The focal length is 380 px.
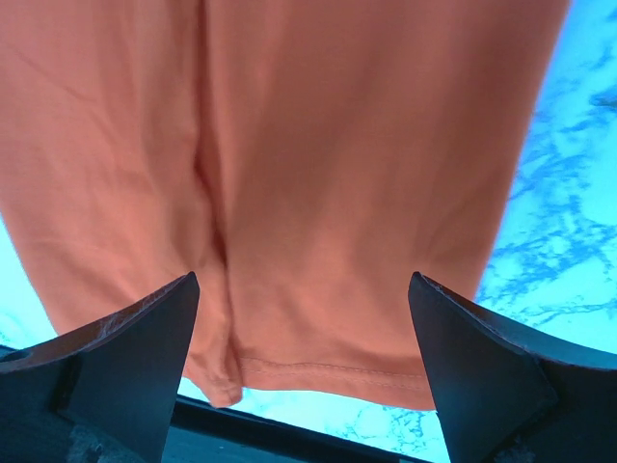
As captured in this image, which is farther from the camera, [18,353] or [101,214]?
[101,214]

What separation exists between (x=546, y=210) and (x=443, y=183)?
4.3 centimetres

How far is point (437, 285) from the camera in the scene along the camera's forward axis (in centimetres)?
13.1

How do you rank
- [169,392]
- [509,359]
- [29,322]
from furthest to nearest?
[29,322] → [169,392] → [509,359]

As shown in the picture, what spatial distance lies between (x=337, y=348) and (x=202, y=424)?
12.9 centimetres

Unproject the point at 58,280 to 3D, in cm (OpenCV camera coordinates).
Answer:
(-12.1, 2.3, 18.2)

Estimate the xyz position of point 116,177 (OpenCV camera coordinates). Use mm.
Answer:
(-79, -23, 155)

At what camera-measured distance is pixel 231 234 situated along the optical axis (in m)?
0.161

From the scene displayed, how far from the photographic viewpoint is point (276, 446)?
0.846 feet

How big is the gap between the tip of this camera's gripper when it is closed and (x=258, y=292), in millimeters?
34

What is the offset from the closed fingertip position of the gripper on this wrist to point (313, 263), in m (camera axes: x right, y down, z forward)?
(0.005, -0.007, 0.018)

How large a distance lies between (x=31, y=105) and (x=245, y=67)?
86mm

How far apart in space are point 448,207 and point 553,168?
39 mm

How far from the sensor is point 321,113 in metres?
0.132

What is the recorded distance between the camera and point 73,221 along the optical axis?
0.167 meters

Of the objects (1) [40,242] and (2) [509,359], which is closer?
(2) [509,359]

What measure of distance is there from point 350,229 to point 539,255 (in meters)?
0.080

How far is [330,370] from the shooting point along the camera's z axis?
201 millimetres

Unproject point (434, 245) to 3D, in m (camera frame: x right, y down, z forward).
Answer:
(0.053, 0.005, 0.156)

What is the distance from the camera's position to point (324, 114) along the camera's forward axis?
132 mm

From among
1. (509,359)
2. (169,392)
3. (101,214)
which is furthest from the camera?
(101,214)

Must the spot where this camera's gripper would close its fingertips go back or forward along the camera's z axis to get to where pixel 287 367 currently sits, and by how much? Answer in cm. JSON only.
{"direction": "forward", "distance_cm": 5.3}

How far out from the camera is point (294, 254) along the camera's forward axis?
0.543ft

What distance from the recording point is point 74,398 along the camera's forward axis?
72 mm

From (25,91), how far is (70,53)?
26mm

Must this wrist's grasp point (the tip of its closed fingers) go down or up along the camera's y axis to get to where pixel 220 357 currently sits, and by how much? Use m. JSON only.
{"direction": "down", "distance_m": 0.043}

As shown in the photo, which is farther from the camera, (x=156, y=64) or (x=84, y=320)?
(x=84, y=320)
